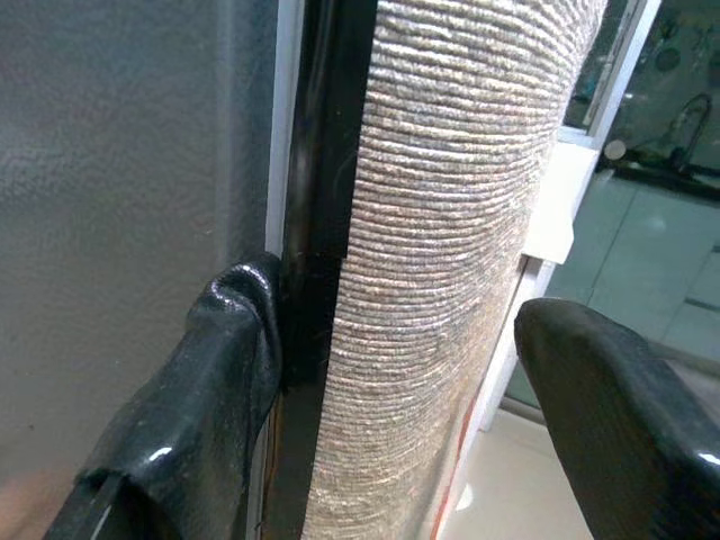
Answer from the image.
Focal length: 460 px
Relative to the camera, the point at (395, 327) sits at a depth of 3.7 inches.
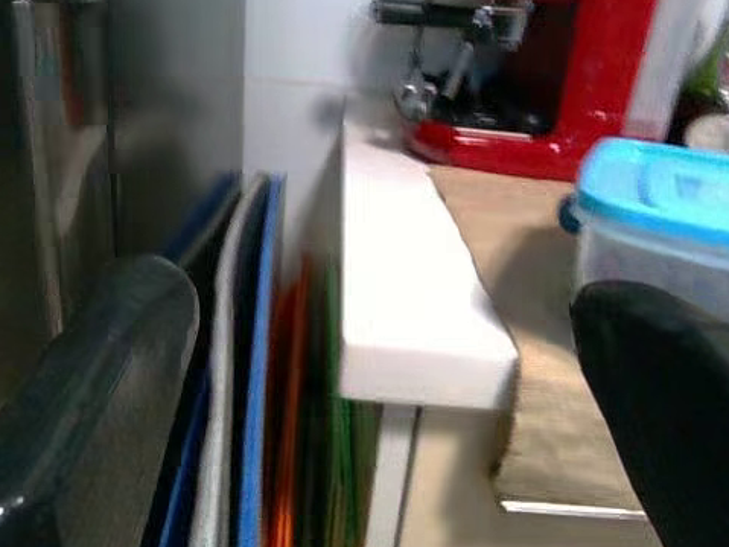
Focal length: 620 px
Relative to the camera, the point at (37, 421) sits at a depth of 2.3 inches.
